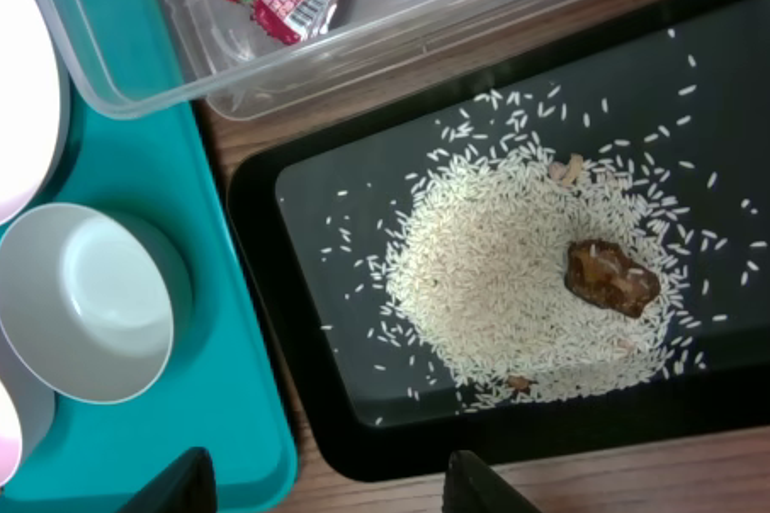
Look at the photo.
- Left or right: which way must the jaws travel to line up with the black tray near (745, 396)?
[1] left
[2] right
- 2
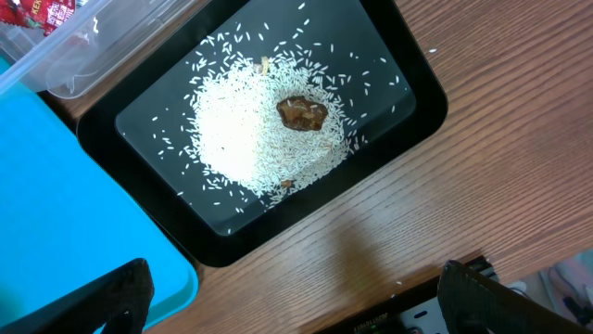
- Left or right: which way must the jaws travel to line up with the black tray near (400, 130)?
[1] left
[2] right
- 2
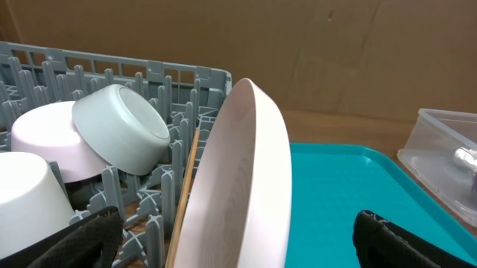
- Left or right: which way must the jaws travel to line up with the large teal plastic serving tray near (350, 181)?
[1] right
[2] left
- 1
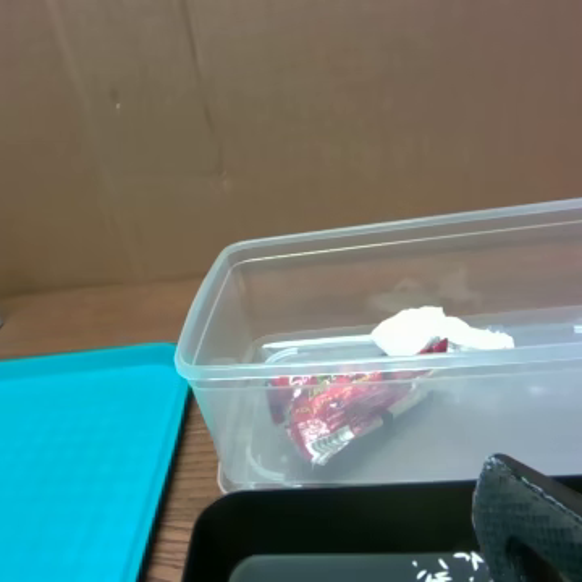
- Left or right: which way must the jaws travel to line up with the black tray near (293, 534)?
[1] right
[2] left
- 1
